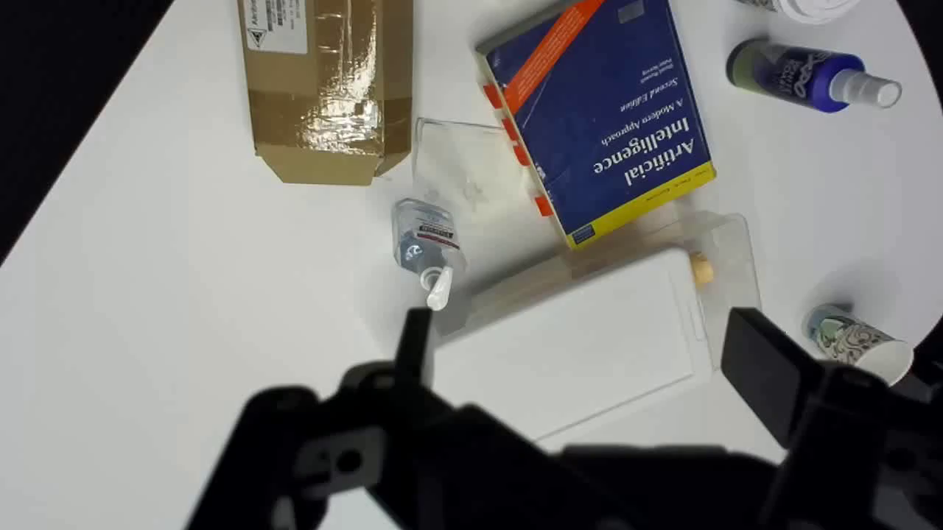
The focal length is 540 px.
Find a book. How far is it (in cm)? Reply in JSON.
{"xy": [584, 68], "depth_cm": 52.5}
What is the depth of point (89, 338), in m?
0.63
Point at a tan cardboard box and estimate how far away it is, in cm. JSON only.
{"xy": [325, 46], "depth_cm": 46.5}
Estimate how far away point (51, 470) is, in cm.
70.7
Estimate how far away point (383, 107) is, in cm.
49.6
